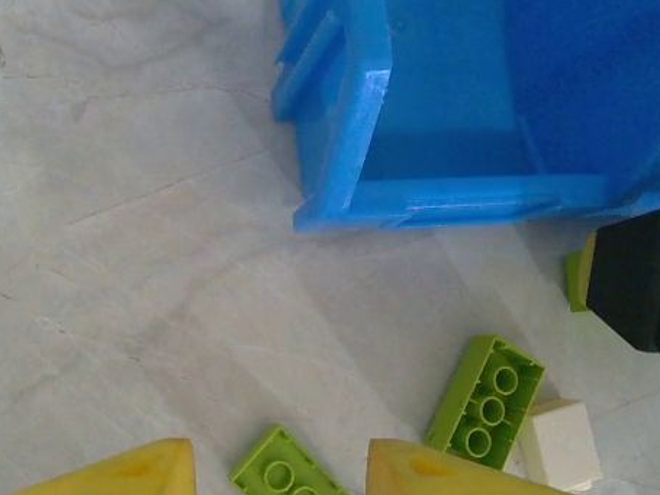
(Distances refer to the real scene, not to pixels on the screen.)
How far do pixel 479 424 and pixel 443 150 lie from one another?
13.9cm

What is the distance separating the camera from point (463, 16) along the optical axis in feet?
1.070

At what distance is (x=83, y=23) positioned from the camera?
0.256m

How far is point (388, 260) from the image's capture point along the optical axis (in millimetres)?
288

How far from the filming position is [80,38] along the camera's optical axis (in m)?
0.254

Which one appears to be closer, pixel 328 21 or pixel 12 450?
pixel 328 21

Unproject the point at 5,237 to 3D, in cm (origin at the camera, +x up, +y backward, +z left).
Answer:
(0.4, -23.1, 13.9)

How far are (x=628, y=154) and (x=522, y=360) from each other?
0.104m

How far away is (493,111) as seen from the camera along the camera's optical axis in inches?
12.67

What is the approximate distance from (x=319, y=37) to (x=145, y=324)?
0.140m

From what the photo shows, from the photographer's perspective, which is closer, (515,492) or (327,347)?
(515,492)

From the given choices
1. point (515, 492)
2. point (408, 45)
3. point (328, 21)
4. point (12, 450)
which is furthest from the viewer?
point (408, 45)

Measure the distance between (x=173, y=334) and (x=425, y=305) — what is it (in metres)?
0.125

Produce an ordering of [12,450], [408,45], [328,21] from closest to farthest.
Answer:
[328,21], [12,450], [408,45]

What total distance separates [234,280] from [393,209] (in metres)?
0.082

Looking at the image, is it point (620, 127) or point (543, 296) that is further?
point (543, 296)

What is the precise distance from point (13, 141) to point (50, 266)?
0.189 feet

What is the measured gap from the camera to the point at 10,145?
237 millimetres

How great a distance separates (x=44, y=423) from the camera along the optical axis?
22.5 cm

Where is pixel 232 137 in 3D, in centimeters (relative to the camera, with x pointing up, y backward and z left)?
(5.3, -27.1, 4.7)

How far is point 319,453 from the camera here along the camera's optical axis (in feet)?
0.859

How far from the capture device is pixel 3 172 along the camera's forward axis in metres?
0.235

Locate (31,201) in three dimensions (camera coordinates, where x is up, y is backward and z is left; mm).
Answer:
(20, -237, 130)
